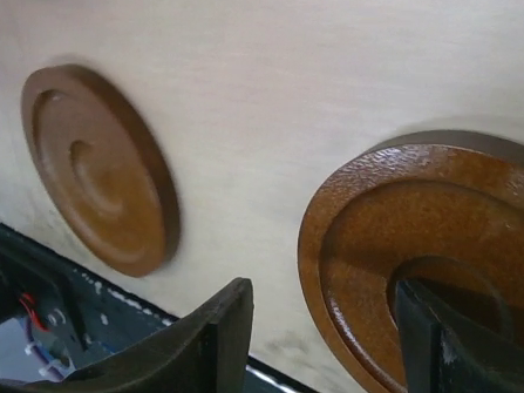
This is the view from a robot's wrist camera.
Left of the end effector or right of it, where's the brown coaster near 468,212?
right
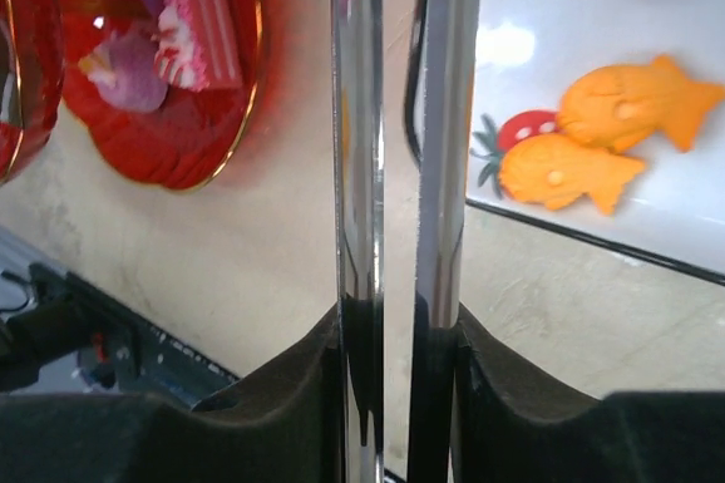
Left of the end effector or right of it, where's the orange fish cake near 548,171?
right
